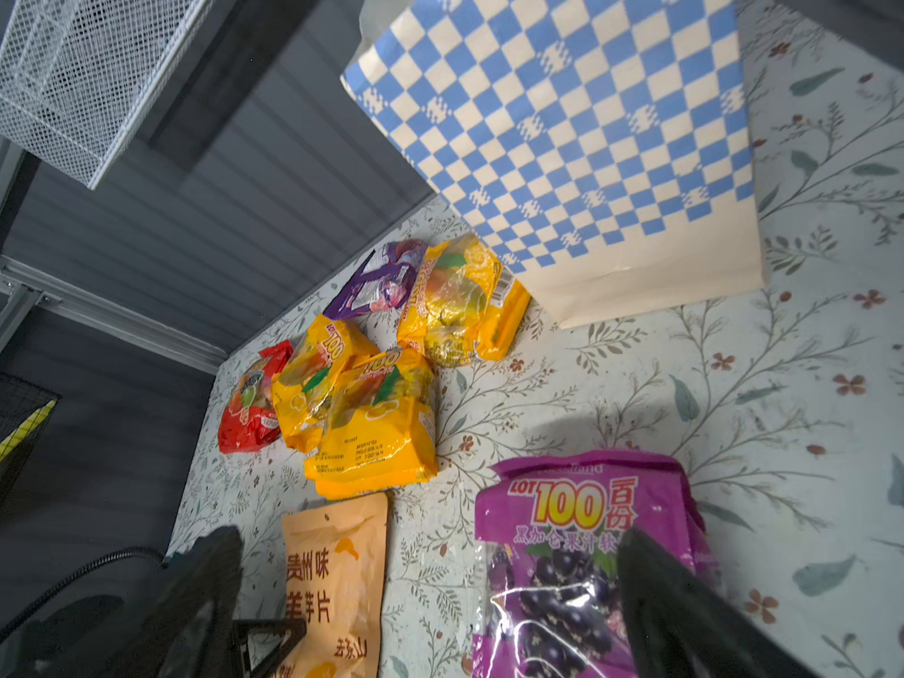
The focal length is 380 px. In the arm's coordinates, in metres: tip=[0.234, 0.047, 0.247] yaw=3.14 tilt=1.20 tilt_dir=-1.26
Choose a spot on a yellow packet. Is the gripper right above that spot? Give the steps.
Yellow packet: pixel (337, 538)
Going straight down, the gripper lands at: (656, 589)
Error right in the picture ≈ -0.303 m
Error up in the picture ≈ 0.059 m
Picture right, in the arm's axes = (cos(yaw), sin(yaw)) = (cos(3.14), sin(3.14)) = (-1.000, 0.002)
Picture up, in the arm's axes = (-sin(yaw), cos(yaw)) = (-0.002, -1.000)
Move = error right * picture right + error up * picture up = -0.303 * (-1.000, 0.002) + 0.059 * (-0.002, -1.000) = (0.303, -0.060) m
New position = tip + move = (0.234, 0.047) + (0.303, -0.060) = (0.537, -0.013) m
Distance to move = sqrt(0.303^2 + (-0.060)^2) = 0.309 m
Lined up (within 0.02 m)? 0.309 >= 0.02, so no
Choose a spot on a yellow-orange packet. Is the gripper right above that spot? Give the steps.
Yellow-orange packet: pixel (378, 453)
Going straight down, the gripper lands at: (656, 589)
Error right in the picture ≈ -0.193 m
Error up in the picture ≈ 0.110 m
Picture right, in the arm's axes = (cos(yaw), sin(yaw)) = (cos(3.14), sin(3.14)) = (-1.000, 0.002)
Picture up, in the arm's axes = (-sin(yaw), cos(yaw)) = (-0.002, -1.000)
Move = error right * picture right + error up * picture up = -0.193 * (-1.000, 0.002) + 0.110 * (-0.002, -1.000) = (0.193, -0.110) m
New position = tip + move = (0.234, 0.047) + (0.193, -0.110) = (0.427, -0.063) m
Distance to move = sqrt(0.193^2 + (-0.110)^2) = 0.222 m
Lined up (within 0.02 m)? 0.222 >= 0.02, so no
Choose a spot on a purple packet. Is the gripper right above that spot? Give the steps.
Purple packet: pixel (378, 286)
Going straight down, the gripper lands at: (656, 589)
Error right in the picture ≈ -0.225 m
Error up in the picture ≈ 0.334 m
Picture right, in the arm's axes = (cos(yaw), sin(yaw)) = (cos(3.14), sin(3.14)) = (-1.000, 0.002)
Picture up, in the arm's axes = (-sin(yaw), cos(yaw)) = (-0.002, -1.000)
Move = error right * picture right + error up * picture up = -0.225 * (-1.000, 0.002) + 0.334 * (-0.002, -1.000) = (0.224, -0.334) m
New position = tip + move = (0.234, 0.047) + (0.224, -0.334) = (0.458, -0.287) m
Distance to move = sqrt(0.224^2 + (-0.334)^2) = 0.402 m
Lined up (within 0.02 m)? 0.402 >= 0.02, so no
